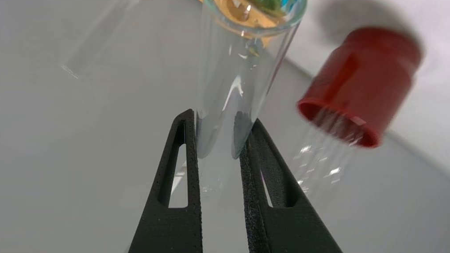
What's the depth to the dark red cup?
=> 24.1 cm.
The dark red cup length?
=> 11.2 cm.
